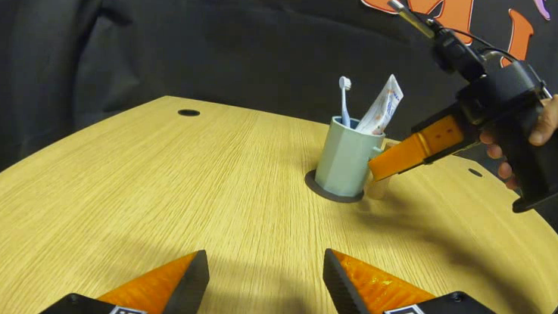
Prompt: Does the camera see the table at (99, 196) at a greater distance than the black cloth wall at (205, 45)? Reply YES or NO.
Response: NO

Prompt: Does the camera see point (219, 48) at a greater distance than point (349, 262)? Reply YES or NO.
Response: YES

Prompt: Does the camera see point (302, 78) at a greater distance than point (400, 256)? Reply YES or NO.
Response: YES

